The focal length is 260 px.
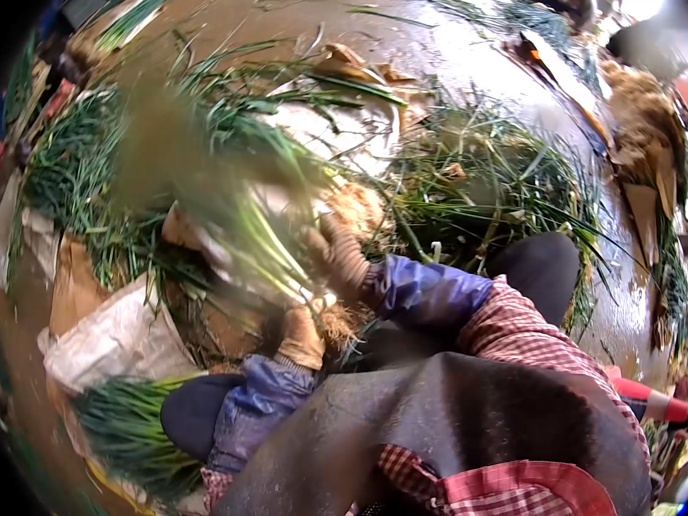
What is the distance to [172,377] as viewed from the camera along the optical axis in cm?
63.3

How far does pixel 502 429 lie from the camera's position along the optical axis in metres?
0.13

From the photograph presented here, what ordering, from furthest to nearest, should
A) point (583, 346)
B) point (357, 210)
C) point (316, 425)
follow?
point (583, 346) > point (357, 210) > point (316, 425)

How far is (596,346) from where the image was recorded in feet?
2.35

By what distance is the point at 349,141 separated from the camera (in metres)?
0.76

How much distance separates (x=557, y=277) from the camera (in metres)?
0.36

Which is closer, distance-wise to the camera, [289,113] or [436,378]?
[436,378]

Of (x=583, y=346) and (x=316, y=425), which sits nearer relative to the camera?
(x=316, y=425)

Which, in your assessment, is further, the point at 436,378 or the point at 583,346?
the point at 583,346

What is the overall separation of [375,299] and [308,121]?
0.65 metres

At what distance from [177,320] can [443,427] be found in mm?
775

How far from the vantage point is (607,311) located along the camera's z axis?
2.419ft

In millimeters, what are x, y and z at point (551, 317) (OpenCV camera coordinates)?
(379, 109, 365)

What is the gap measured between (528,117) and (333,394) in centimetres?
128.1

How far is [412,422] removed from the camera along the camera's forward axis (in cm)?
16.3

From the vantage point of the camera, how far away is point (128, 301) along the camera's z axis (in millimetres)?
603

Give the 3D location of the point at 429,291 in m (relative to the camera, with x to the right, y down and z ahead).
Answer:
(0.121, 0.047, 0.357)

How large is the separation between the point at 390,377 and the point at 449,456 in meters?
0.14

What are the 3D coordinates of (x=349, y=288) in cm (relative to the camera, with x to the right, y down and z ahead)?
(0.7, 4.6, 38.8)

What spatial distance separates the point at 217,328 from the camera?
2.233 feet

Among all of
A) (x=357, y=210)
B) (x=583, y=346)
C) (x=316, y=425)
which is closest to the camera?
(x=316, y=425)

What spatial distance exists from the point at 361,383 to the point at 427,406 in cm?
10.0

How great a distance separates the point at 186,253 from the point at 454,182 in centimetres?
82.1
